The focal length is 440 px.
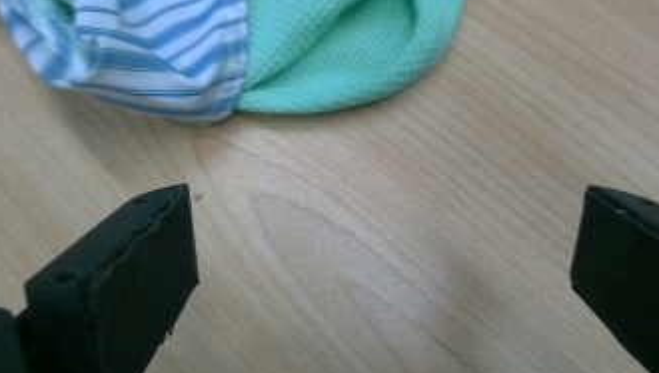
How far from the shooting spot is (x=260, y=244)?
129mm

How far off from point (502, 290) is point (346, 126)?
0.229ft

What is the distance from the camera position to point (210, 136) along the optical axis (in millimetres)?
140

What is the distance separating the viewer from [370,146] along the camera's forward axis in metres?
0.14

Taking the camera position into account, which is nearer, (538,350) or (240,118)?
(538,350)

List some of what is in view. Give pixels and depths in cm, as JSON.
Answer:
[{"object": "cloth", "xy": [324, 16], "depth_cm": 13.7}]

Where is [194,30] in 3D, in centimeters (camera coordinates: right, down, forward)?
(-4.0, -4.7, 13.0)

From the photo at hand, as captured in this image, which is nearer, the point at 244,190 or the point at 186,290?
the point at 186,290

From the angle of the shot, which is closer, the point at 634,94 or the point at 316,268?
the point at 316,268

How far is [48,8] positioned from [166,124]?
44 millimetres

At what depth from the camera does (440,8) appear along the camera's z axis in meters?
0.15

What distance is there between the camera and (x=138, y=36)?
0.399ft

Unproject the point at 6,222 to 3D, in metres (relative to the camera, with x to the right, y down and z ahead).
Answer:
(-0.093, 0.010, 0.129)

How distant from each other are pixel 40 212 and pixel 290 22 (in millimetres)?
94

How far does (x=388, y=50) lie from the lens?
5.77 inches

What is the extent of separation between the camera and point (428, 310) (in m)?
0.12

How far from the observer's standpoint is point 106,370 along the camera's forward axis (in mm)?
63
